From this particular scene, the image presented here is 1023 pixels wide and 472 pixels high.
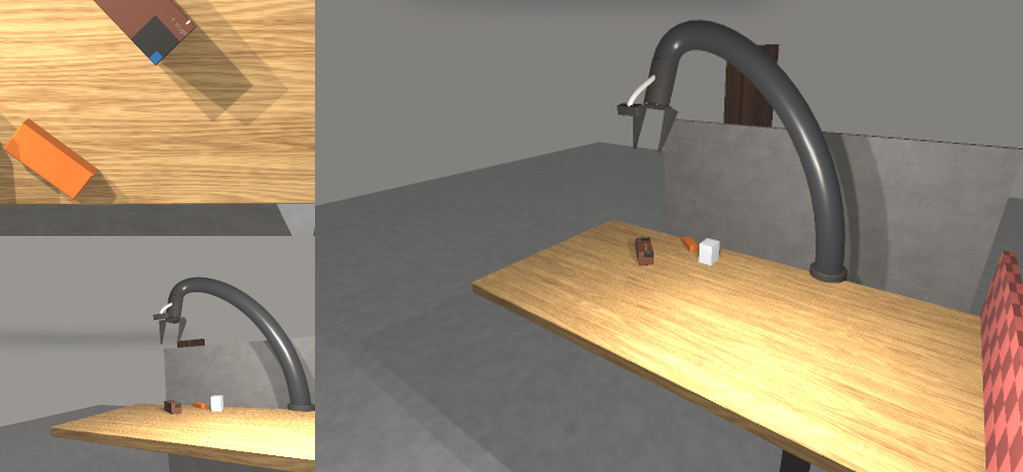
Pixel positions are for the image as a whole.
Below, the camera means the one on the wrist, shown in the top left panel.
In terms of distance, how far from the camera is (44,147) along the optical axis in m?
0.380

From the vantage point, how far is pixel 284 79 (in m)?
0.376

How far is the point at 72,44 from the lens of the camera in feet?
1.245

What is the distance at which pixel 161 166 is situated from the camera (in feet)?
1.305

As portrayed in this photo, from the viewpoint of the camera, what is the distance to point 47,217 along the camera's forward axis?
3.919 feet

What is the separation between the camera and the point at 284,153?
390mm
